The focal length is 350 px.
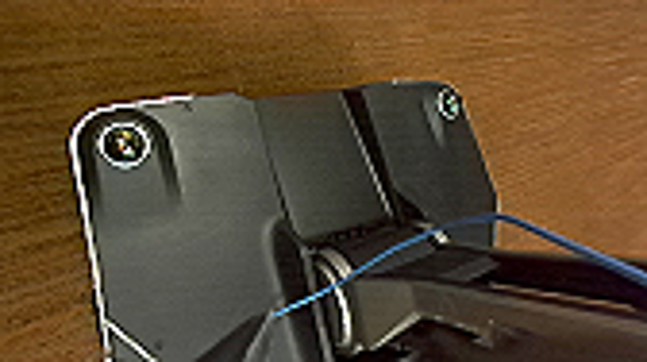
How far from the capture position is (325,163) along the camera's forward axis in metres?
0.566

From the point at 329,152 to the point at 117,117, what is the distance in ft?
0.993

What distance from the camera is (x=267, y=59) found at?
804mm

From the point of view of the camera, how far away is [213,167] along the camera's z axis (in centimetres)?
46.1

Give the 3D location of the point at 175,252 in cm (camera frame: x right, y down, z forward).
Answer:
(-17.9, 8.6, 42.3)

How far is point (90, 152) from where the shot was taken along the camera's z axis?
15.83 inches

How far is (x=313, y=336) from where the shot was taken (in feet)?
1.412

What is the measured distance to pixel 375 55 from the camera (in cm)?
84.1

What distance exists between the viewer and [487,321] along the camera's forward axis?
0.236 m

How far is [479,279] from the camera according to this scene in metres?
0.355

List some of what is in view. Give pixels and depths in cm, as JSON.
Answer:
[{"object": "brown wood-grain floor", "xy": [286, 48], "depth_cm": 82.5}]

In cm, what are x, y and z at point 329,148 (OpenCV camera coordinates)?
(1.0, -5.4, 57.9)

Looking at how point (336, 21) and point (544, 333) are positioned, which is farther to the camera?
point (336, 21)

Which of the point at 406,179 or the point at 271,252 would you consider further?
the point at 406,179

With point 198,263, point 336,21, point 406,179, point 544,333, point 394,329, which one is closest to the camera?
point 544,333

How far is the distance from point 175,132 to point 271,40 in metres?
0.454

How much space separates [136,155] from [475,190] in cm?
55.5

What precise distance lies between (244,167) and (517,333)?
0.363 m
